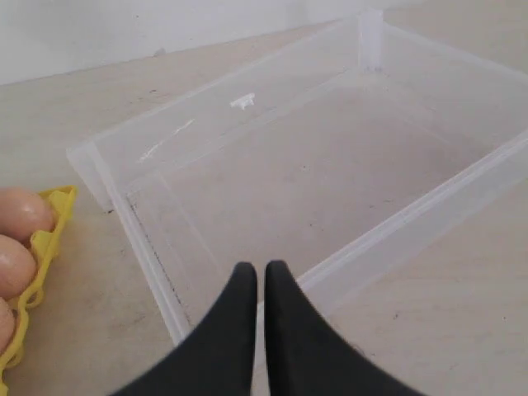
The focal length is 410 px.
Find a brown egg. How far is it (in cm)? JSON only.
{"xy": [17, 261], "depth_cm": 29.6}
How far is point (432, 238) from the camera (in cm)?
29.4
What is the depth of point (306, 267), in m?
0.302
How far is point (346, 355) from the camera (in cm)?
7.2
